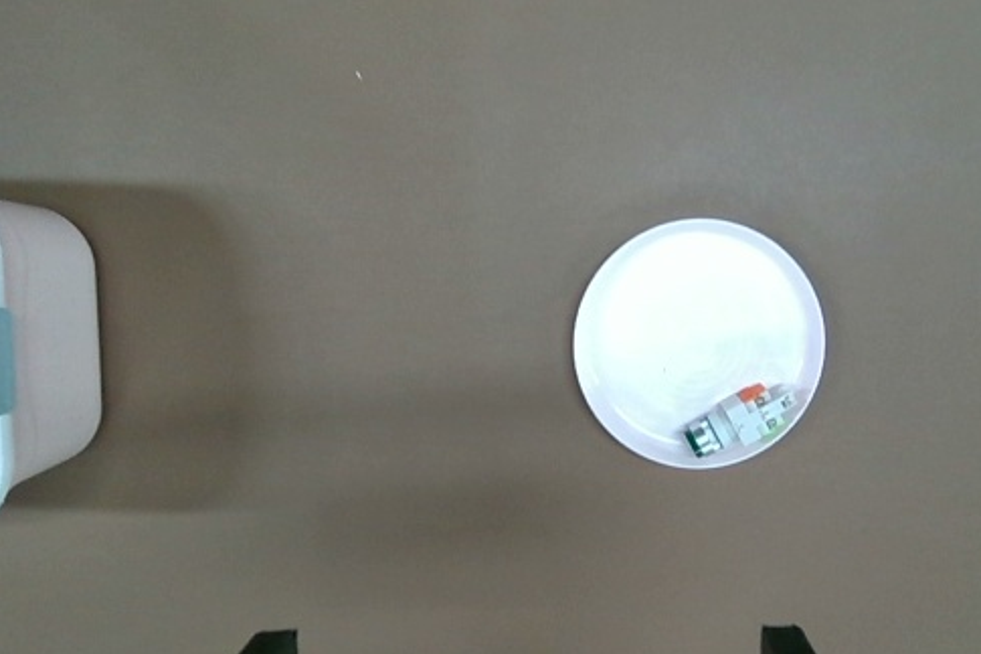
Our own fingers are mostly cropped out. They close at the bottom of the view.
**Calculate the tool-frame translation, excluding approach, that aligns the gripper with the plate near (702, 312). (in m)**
0.10 m to the right and 0.04 m up

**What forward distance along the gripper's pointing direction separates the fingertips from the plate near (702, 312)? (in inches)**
17 in

